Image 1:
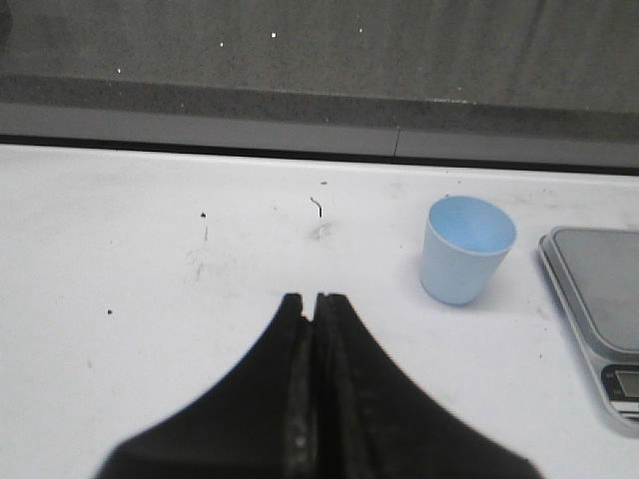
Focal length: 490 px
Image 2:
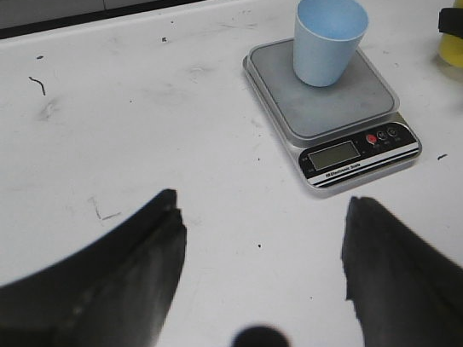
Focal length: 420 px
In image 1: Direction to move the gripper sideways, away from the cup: left.
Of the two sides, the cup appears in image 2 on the right.
